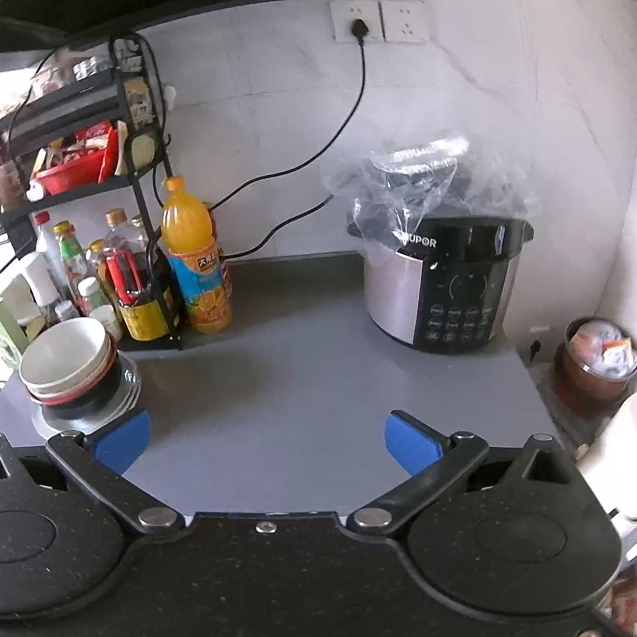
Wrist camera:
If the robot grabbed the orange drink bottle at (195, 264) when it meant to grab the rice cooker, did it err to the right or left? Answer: left
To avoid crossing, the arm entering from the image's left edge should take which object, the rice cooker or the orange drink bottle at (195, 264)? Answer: the orange drink bottle
